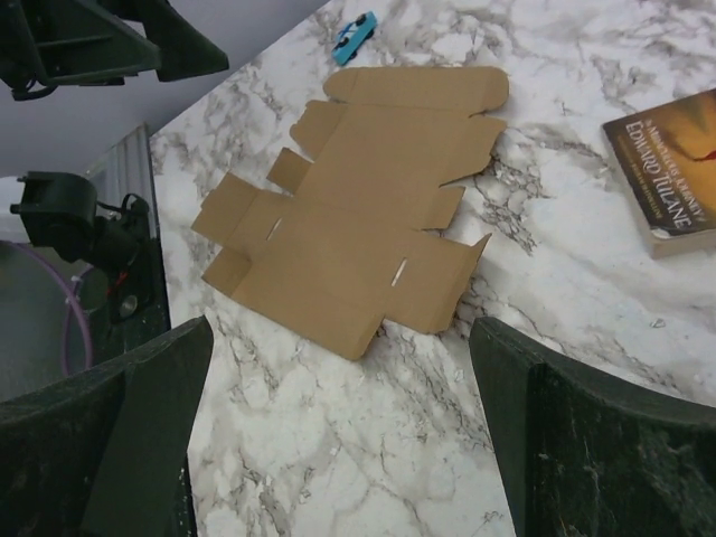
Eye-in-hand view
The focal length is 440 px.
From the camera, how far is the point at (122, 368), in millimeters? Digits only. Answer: 97
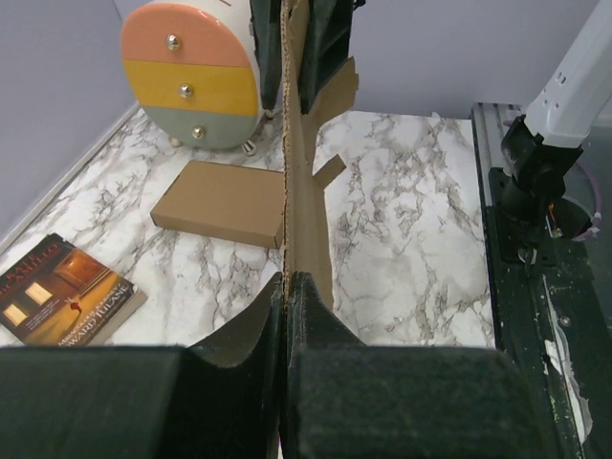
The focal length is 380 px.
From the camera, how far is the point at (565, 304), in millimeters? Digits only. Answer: 465
